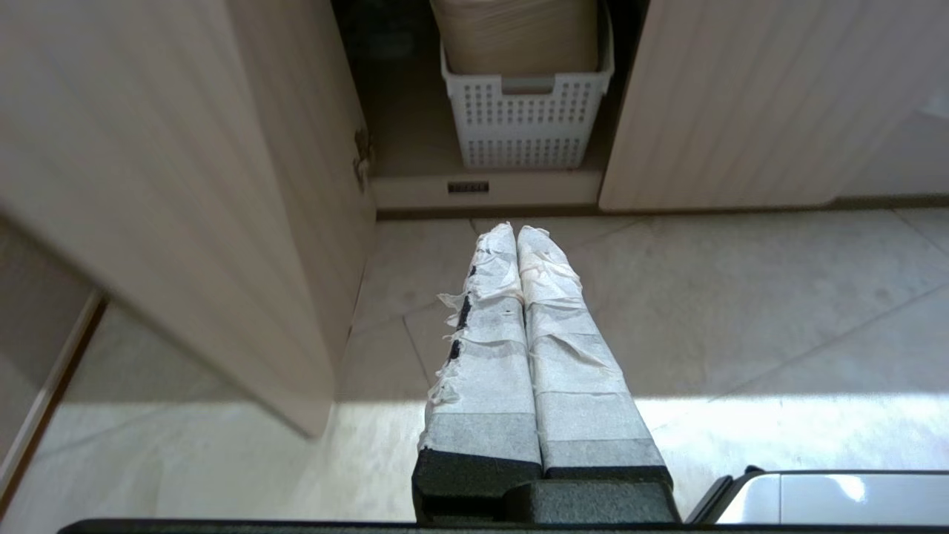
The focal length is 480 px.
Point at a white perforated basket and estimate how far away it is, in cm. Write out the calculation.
Location: (522, 130)
Edge pixels: (454, 117), (607, 88)
Apparent span = sqrt((607 - 454)^2 + (117 - 88)^2) = 156 px
Physical span ≈ 24.3 cm
Depth = focal length * physical span / apparent span = 480 * 24.3 / 156 = 74.8 cm
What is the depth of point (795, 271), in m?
0.826
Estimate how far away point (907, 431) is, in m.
0.675
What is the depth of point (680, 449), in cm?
67.9
